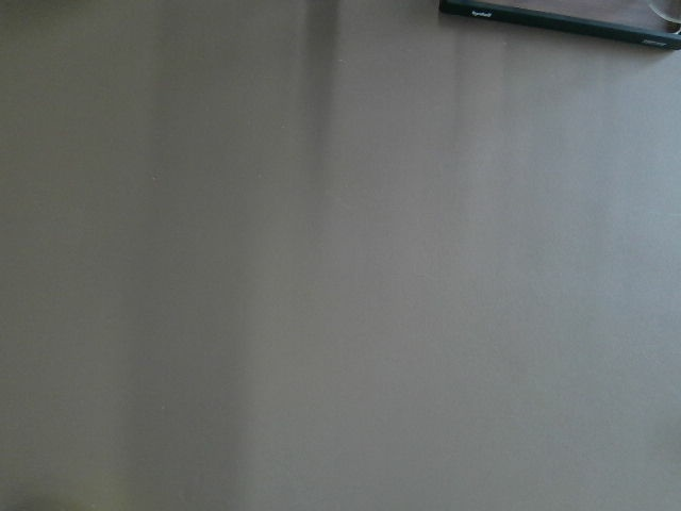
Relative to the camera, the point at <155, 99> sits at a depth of 38.7 centimeters.
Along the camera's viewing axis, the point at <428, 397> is 39.4 centimeters out.
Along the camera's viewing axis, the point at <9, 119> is 38.0 centimeters out.
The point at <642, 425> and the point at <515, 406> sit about 10.8 centimeters from each other.
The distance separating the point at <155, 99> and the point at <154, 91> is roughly 0.7 centimeters.
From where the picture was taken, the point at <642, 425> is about 40.4 centimeters away.
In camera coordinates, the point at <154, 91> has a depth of 38.7 centimeters.
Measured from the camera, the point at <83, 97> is 38.4 centimeters away.
